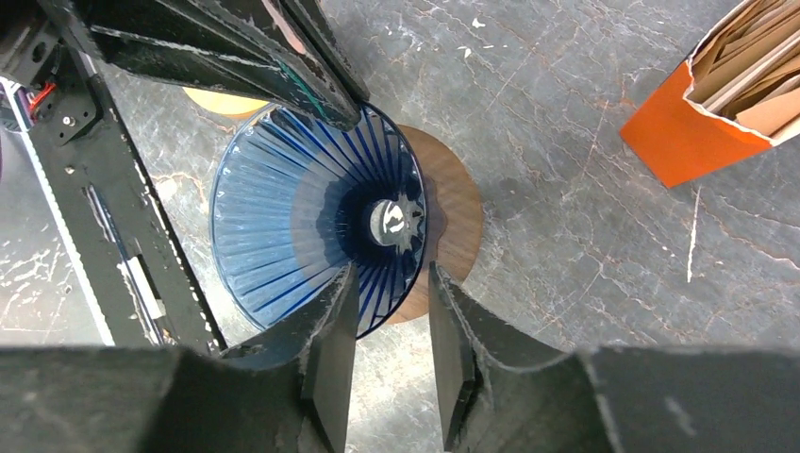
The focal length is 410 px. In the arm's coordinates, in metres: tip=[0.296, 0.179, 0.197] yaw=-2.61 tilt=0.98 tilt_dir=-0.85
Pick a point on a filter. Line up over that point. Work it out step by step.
Filter: at (318, 200)
Where the gripper would land: (457, 262)
Error right in the image: about -0.049 m
Error up in the image: about 0.032 m
Image right, in the arm's axes = (cos(yaw), sin(yaw)) = (cos(-2.61), sin(-2.61)) = (-0.862, -0.507)
Image up, in the arm's axes = (-sin(yaw), cos(yaw)) = (0.507, -0.862)
Move = error right * image right + error up * image up = -0.049 * (-0.862, -0.507) + 0.032 * (0.507, -0.862) = (0.058, -0.003) m
Target = tip + move = (0.296, 0.179) + (0.058, -0.003) = (0.354, 0.176) m
Distance to move = sqrt(0.058^2 + (-0.003)^2) = 0.058 m
Lined up already (within 0.02 m)? 0.058 >= 0.02, so no
